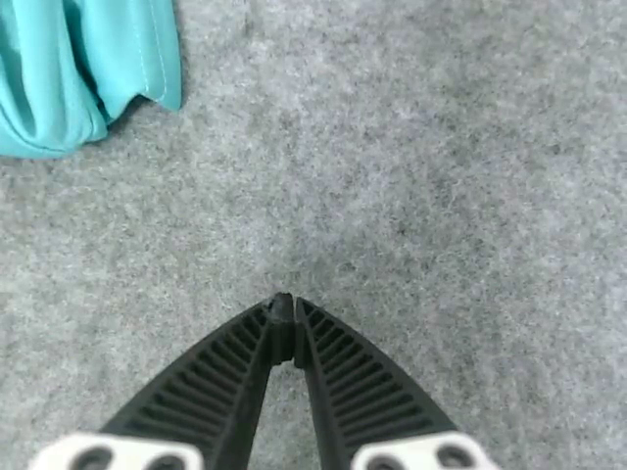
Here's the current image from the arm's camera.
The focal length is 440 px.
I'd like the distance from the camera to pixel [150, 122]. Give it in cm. 16.4 centimeters
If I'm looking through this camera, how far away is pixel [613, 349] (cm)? 15.8 centimeters
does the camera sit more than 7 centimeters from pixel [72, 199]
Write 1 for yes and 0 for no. 1
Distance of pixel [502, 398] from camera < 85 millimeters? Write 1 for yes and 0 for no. 0
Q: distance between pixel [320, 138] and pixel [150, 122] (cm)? 6.3 centimeters
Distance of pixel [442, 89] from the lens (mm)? 165 millimeters
